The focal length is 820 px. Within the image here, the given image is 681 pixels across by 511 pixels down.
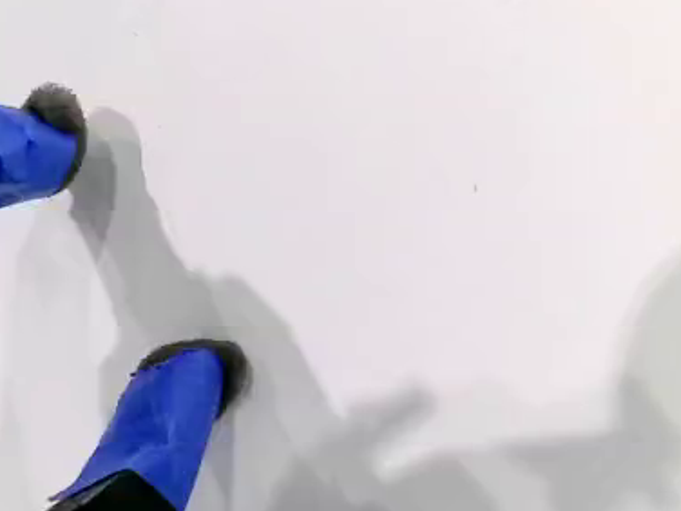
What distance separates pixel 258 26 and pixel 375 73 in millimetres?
21

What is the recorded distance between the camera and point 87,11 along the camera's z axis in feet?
0.47

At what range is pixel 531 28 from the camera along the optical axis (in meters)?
0.11

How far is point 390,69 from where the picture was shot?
12.2 cm

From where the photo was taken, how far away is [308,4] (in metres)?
0.12

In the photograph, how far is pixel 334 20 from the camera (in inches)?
4.88

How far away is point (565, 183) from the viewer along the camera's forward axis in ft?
0.38

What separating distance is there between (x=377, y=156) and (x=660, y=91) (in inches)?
1.53

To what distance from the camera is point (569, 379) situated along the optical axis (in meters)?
0.12

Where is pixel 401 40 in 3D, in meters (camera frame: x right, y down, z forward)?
(0.009, -0.031, 0.120)

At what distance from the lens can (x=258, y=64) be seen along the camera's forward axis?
131mm

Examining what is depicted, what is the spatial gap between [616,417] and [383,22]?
0.216ft

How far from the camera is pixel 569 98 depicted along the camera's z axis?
4.44 inches

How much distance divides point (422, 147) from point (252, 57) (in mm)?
32

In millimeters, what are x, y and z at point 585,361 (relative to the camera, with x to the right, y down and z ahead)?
(35, 15, 119)

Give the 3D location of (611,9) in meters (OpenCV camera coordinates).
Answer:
(0.034, -0.031, 0.109)
